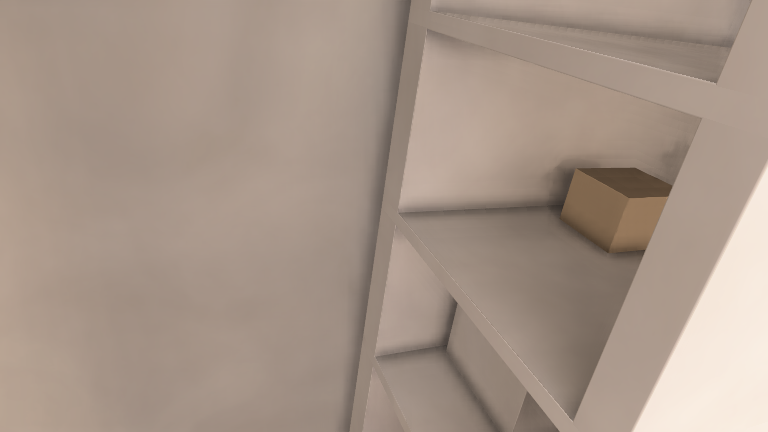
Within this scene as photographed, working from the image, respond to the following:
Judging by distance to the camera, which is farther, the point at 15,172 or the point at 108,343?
the point at 108,343

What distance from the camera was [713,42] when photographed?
1.022m

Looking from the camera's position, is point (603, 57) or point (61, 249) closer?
point (603, 57)

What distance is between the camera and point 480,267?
0.790m

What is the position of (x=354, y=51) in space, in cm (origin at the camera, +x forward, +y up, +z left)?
(88.5, 29.8, 5.3)

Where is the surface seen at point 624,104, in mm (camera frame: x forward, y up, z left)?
(1013, 231, -499)

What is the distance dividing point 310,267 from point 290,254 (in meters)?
0.059

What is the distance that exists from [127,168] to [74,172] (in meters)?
0.079

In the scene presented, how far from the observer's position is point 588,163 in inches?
41.48

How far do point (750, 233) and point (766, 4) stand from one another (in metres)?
0.162

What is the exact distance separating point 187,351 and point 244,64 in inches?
24.46

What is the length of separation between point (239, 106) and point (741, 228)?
2.445 feet

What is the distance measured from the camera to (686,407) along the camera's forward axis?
47.0cm

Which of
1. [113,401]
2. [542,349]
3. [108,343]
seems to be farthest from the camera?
[113,401]

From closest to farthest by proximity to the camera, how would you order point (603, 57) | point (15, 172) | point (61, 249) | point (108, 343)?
point (603, 57) → point (15, 172) → point (61, 249) → point (108, 343)

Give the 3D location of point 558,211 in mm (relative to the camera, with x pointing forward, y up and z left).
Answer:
(1045, 10, -373)

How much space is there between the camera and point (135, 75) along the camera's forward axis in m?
0.779

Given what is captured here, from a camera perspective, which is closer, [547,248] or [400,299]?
[547,248]

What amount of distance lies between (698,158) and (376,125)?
0.655 meters

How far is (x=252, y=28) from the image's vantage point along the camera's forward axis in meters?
0.808

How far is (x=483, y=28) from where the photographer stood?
0.644 metres

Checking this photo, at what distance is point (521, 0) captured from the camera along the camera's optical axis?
82.5cm

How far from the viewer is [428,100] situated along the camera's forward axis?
0.849 metres
